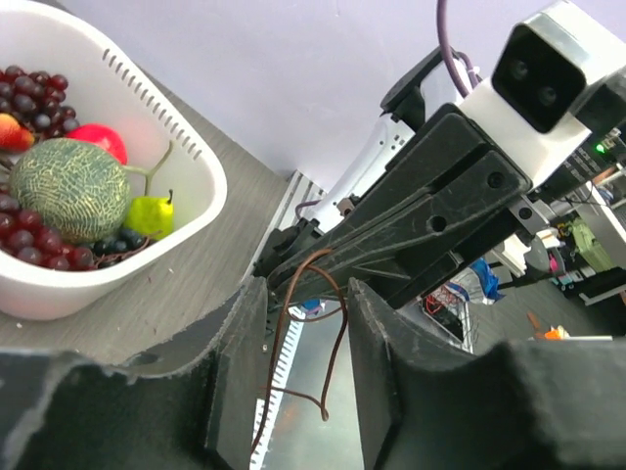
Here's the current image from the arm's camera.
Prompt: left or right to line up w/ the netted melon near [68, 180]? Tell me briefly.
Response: From what I can see, left.

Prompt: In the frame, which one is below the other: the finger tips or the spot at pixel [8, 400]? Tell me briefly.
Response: In the frame, the spot at pixel [8, 400] is below the finger tips.

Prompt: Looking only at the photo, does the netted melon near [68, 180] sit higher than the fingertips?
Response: Yes.

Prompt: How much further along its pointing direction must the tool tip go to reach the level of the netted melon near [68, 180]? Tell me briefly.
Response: Still 0.213 m.

